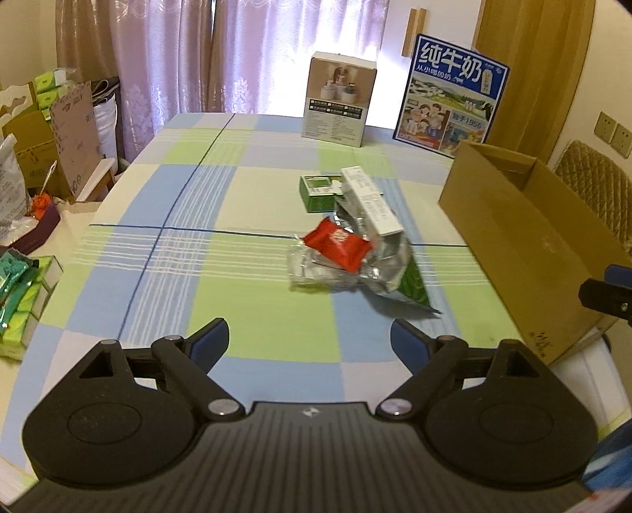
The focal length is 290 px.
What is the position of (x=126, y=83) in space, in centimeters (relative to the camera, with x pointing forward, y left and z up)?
(111.8, 94.6, 86.8)

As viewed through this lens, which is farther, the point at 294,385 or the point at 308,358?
the point at 308,358

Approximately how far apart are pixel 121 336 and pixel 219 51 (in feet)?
4.488

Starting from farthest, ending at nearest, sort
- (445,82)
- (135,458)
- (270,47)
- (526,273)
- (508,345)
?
(270,47) → (445,82) → (526,273) → (508,345) → (135,458)

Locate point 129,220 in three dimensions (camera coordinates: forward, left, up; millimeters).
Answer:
(355, 252, 44)

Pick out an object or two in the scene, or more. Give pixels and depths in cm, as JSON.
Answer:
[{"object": "checked tablecloth", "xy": [198, 245], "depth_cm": 34.0}, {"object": "small green box", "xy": [318, 193], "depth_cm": 39.4}, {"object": "silver foil bag", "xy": [385, 261], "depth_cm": 30.1}, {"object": "red snack packet", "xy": [338, 245], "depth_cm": 30.5}, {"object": "beige product box", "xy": [340, 99], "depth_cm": 52.5}, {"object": "long white carton", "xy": [371, 201], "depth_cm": 30.9}]

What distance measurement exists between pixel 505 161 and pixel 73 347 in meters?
0.663

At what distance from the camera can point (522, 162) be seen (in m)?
0.423

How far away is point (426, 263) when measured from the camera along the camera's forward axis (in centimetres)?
36.8

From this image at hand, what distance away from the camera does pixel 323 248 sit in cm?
31.1

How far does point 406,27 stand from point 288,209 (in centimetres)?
97.2

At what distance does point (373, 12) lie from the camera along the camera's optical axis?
3.489 feet

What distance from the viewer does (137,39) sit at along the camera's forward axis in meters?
0.975

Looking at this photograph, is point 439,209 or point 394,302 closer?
point 394,302

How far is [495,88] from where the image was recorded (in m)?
0.486

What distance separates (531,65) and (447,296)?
2.660 feet

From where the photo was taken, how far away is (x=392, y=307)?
1.017ft

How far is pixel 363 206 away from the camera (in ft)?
1.002
